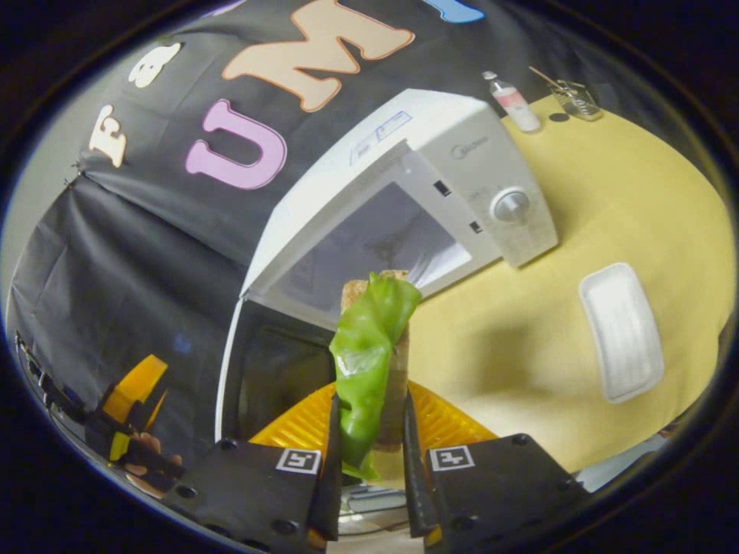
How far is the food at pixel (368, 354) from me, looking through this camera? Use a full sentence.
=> Measured from the camera, the food at pixel (368, 354) is 11.1cm away.
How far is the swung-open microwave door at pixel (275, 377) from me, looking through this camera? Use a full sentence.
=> Measured from the camera, the swung-open microwave door at pixel (275, 377) is 31.0cm away.
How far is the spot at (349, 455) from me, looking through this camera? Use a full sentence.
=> Measured from the camera, the spot at (349, 455) is 8.3cm away.
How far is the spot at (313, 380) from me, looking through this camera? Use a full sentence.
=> Measured from the camera, the spot at (313, 380) is 35.8cm away.
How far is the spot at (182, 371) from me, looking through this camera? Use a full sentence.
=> Measured from the camera, the spot at (182, 371) is 75.1cm away.
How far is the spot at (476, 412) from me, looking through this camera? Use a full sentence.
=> Measured from the camera, the spot at (476, 412) is 25.5cm away.
